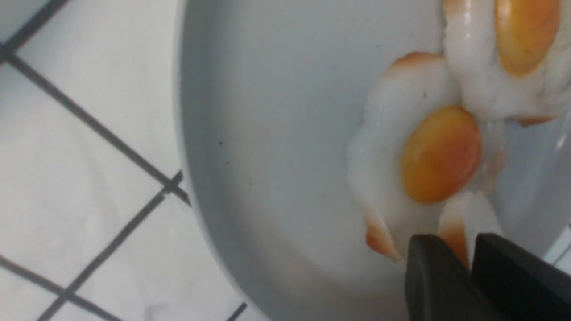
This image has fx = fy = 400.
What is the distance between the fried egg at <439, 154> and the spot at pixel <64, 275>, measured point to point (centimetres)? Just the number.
11.1
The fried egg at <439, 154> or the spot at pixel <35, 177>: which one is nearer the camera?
spot at pixel <35, 177>
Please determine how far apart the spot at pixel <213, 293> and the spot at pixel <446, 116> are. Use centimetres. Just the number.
9.1
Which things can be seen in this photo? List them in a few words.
Fried eggs, a pale plate, tiles, black gripper fingers
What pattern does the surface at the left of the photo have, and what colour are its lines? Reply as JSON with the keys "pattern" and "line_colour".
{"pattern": "tiled", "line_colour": "black"}
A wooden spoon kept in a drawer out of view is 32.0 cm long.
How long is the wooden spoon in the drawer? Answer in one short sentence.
The wooden spoon is 32.0 cm long.
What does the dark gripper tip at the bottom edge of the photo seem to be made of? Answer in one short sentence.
It seems to be made of black plastic or rubber.
